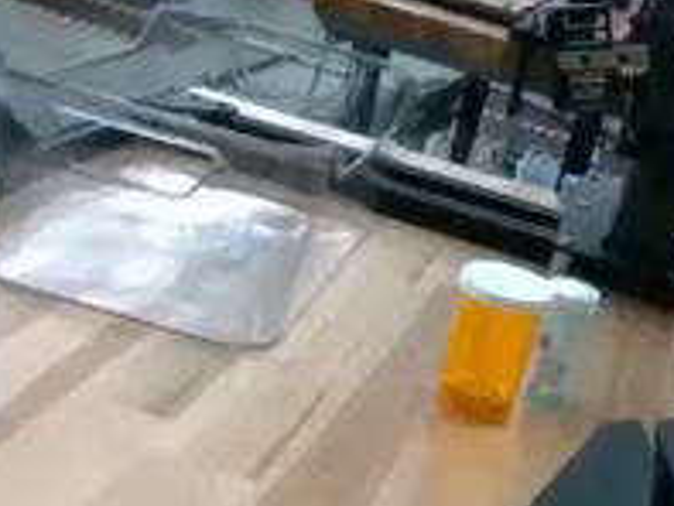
Question: hey which is further back, the point at (x=169, y=186) or the point at (x=354, y=247)
Answer: The point at (x=354, y=247).

Question: Compute the depth of the point at (x=545, y=476) in camera coordinates.
Answer: 48.4 centimeters.

Question: What is the depth value of the point at (x=206, y=217)?
Answer: 52.4 centimeters.

Question: distance from camera to the point at (x=360, y=377)?
Answer: 54.0 centimeters.

Question: quick check: the point at (x=668, y=435) or the point at (x=590, y=381) closer to cam?
Answer: The point at (x=668, y=435).

Question: How much distance lies between the point at (x=668, y=435) and the point at (x=354, y=247), point to point?
Answer: 61.2 centimeters.

